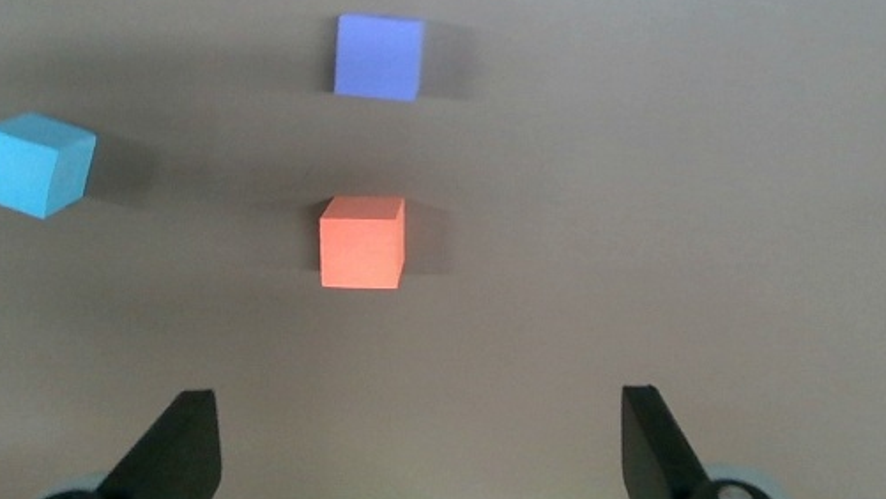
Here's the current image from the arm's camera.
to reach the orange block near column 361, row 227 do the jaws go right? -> Nope.
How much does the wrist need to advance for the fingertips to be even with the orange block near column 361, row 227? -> About 0.390 meters.
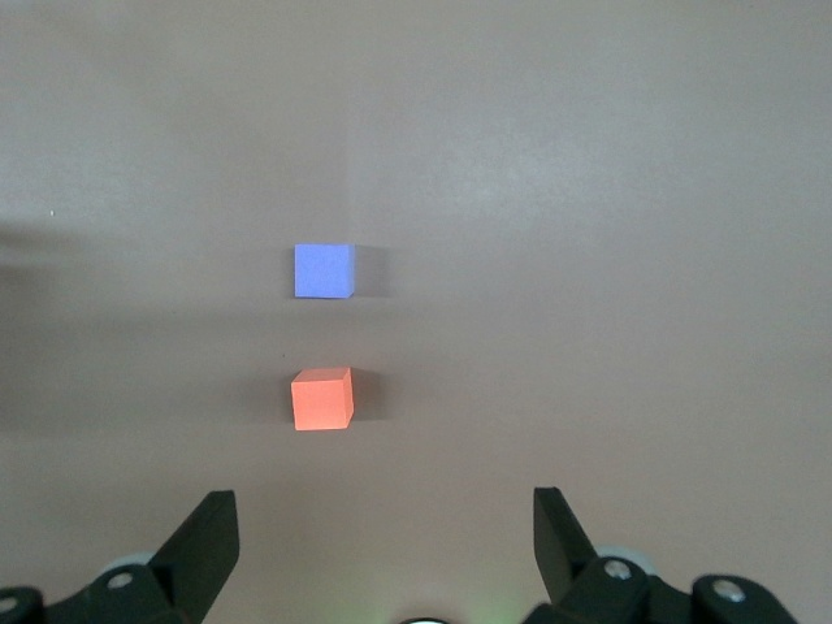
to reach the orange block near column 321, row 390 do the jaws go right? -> Nope.
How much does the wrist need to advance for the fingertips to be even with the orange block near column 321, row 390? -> About 0.431 meters.
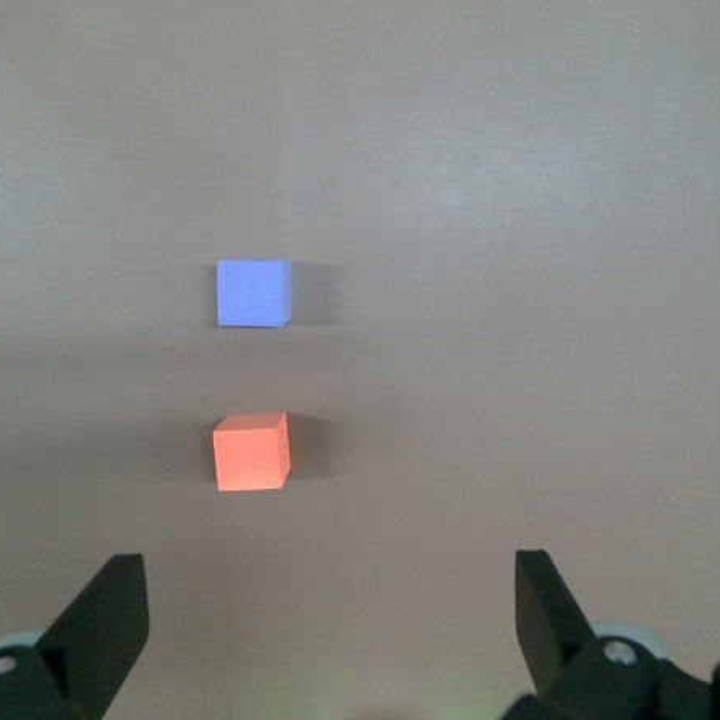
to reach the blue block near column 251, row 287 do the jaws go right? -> Nope.
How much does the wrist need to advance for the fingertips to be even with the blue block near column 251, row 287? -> About 0.416 meters.
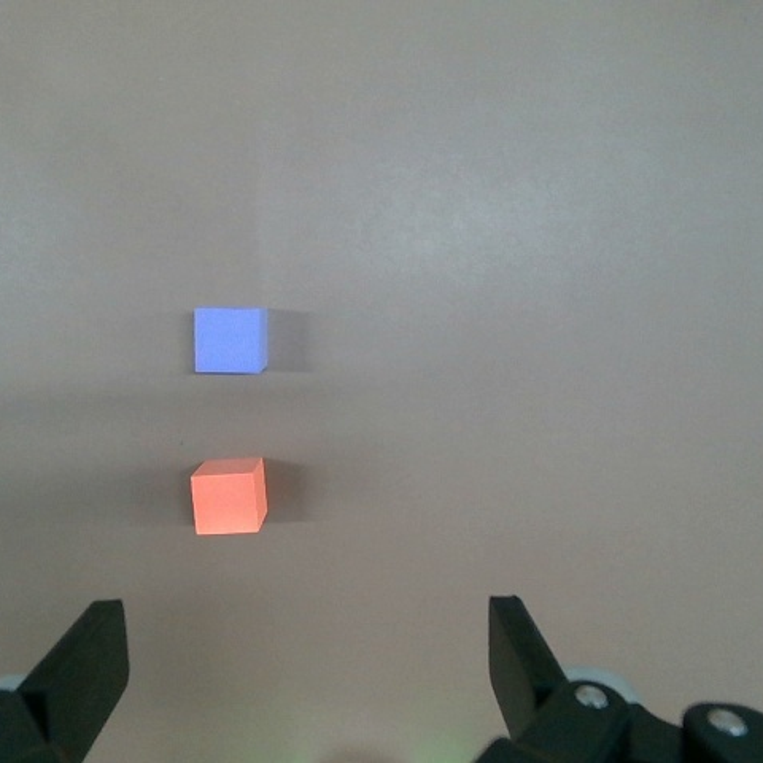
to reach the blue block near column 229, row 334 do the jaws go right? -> Nope.
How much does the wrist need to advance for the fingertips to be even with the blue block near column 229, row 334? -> About 0.416 meters.
